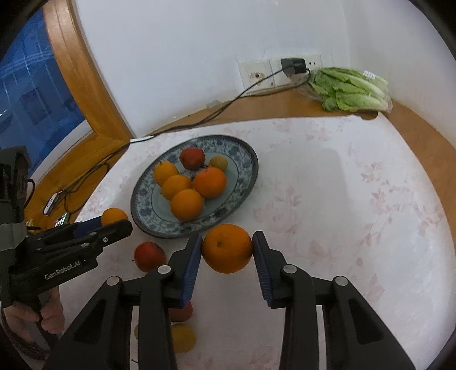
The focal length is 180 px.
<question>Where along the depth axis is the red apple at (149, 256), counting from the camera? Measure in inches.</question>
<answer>About 5.6 inches from the camera.</answer>
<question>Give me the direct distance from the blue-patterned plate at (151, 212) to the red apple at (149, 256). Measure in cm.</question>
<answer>~7.6 centimeters</answer>
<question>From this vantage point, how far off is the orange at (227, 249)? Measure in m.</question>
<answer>Maybe 0.105 meters.</answer>
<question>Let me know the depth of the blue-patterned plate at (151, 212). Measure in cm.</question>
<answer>Roughly 20.5 centimeters from the viewpoint.</answer>
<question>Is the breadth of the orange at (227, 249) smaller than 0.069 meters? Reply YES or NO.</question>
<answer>YES</answer>
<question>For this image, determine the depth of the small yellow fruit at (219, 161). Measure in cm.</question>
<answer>The small yellow fruit at (219, 161) sits about 20.7 centimeters away.</answer>
